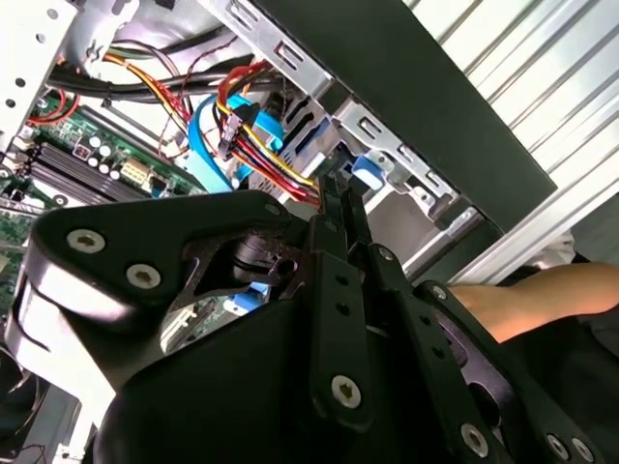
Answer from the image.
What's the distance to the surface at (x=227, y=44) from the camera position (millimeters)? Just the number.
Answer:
287
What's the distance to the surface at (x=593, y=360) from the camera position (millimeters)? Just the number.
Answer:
570
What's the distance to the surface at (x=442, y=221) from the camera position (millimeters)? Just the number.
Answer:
208
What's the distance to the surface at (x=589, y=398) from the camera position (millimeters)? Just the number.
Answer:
546
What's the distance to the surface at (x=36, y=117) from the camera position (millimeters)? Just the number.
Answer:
267
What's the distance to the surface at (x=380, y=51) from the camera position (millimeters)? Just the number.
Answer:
151
